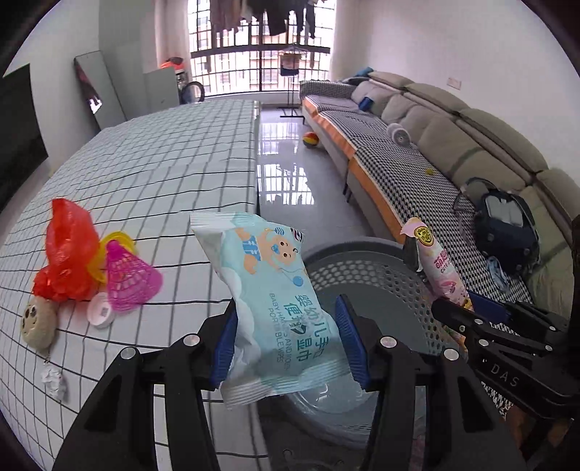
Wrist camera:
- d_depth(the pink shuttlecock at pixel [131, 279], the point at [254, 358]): 8.4 cm.
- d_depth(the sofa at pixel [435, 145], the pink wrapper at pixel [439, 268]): 95.4 cm.
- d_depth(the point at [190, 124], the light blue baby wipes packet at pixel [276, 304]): 45.4 cm.
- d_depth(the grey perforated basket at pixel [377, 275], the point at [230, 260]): 22.0 cm.
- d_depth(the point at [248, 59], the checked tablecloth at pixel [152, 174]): 235.0 cm.
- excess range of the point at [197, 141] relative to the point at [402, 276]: 15.3 cm.
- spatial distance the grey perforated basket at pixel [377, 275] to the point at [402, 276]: 4.0 cm.
